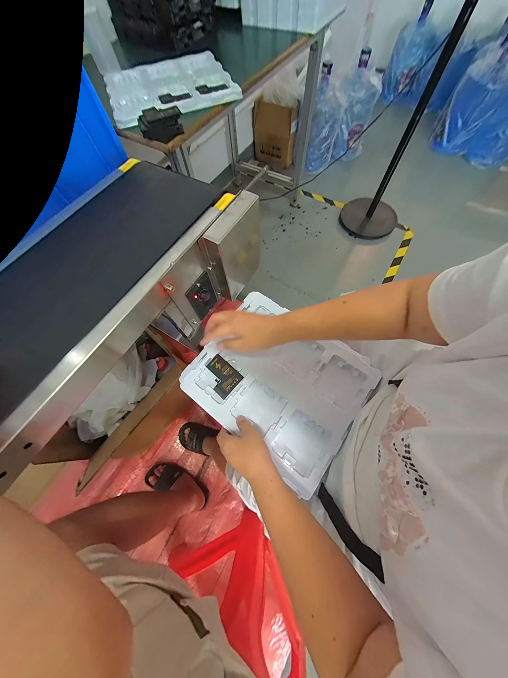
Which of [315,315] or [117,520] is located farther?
[117,520]

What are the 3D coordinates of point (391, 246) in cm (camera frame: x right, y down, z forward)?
(84.1, -56.6, 130.6)

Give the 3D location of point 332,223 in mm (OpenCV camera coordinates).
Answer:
(490, -726, 1342)

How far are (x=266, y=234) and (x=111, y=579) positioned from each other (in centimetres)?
145.6

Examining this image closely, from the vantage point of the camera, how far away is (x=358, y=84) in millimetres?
1262

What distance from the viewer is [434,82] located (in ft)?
2.760

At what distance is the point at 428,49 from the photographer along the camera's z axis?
1.508 m

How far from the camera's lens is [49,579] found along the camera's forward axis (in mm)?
143

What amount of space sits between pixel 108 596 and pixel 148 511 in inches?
19.83

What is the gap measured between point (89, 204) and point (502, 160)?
2501 mm

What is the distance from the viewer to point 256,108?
1.341 meters

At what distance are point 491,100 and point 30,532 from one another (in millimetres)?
2630

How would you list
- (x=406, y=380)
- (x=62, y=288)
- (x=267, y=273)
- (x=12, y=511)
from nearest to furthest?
1. (x=12, y=511)
2. (x=406, y=380)
3. (x=62, y=288)
4. (x=267, y=273)

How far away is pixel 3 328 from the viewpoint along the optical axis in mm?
335

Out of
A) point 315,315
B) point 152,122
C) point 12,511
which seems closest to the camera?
point 12,511

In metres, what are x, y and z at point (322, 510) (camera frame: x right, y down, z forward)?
(0.116, 0.288, 0.361)

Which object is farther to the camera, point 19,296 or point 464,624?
point 19,296

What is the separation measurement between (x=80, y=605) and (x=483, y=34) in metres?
2.999

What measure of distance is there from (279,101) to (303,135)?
0.287m

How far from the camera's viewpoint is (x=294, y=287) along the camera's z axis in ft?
4.043

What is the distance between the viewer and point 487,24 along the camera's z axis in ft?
4.447

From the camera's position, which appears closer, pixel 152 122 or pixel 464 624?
pixel 464 624

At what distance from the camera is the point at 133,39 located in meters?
0.693
